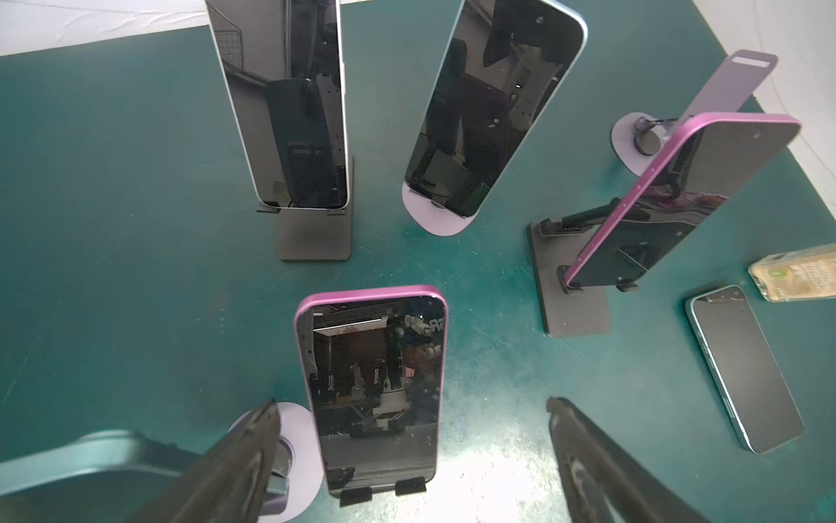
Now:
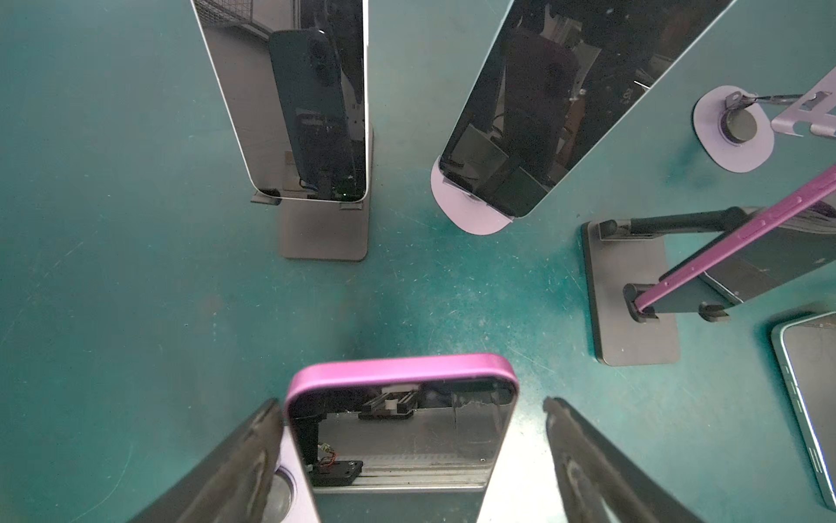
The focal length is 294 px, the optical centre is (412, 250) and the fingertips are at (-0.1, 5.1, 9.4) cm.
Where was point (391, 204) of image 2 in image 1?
[370, 213]
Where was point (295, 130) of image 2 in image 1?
[288, 158]
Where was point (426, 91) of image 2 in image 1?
[395, 123]
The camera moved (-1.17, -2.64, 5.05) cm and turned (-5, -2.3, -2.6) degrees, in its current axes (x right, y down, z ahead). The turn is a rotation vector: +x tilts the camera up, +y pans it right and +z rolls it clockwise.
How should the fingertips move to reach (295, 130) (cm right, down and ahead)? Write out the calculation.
Same point in image 1: (288, 158)
Lens distortion: small, but non-square pixels can throw off triangulation
Depth ≈ 15.8 cm
Right of the camera ≈ -6.3 cm
Down from the camera ≈ -6.0 cm
Offset = (right, down, depth) − fingertips = (-6.3, -6.0, 15.8) − (-0.1, 5.1, 9.4) = (-6.2, -11.1, 6.4) cm
Would closing now pinch that exact spot? no
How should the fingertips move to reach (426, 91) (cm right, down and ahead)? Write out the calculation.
Same point in image 1: (395, 123)
Lens distortion: small
Without the rotation = (395, 123) rotated by (5, 2.3, 2.6) degrees = (413, 91)
Shift in x = 413 − 426 = -13 px
Pixels from centre = 413 − 412 = 1 px
Depth = (focal length × move right − pixels from centre × move ahead) ÷ shift = (294 × (-1.17) − 1 × 5.05) ÷ (-13) = (-343.98 − 5.05) ÷ (-13) = -349.03 ÷ (-13) = 26.8 cm
Right of the camera ≈ 1.2 cm
Down from the camera ≈ -13.5 cm
Offset = (right, down, depth) − fingertips = (1.2, -13.5, 26.8) − (-0.1, 5.1, 9.4) = (1.3, -18.6, 17.4) cm
Would closing now pinch that exact spot? no
